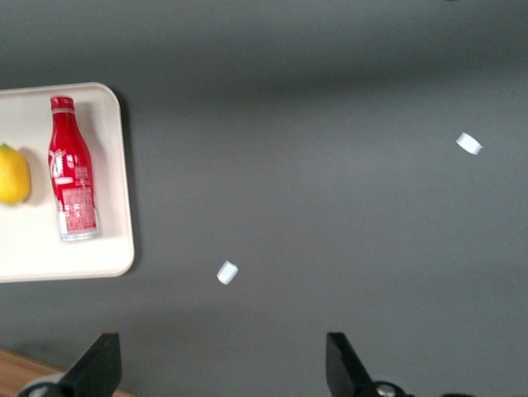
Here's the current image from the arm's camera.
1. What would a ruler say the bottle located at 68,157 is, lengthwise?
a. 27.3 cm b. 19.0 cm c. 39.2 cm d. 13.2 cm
b
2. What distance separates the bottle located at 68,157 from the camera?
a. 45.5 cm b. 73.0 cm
a
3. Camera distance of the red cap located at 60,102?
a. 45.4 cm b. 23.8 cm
a
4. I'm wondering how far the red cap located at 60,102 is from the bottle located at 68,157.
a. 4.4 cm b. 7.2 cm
b
